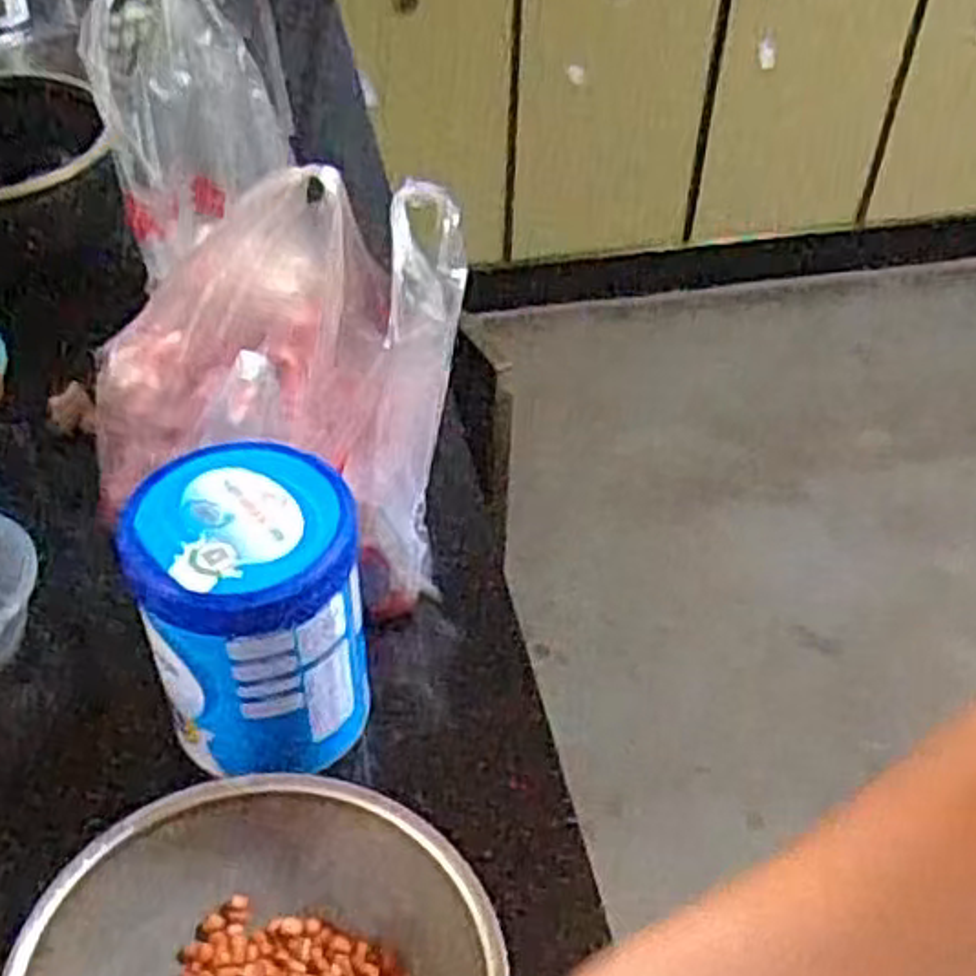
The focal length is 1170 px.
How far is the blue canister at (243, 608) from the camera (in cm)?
69.9
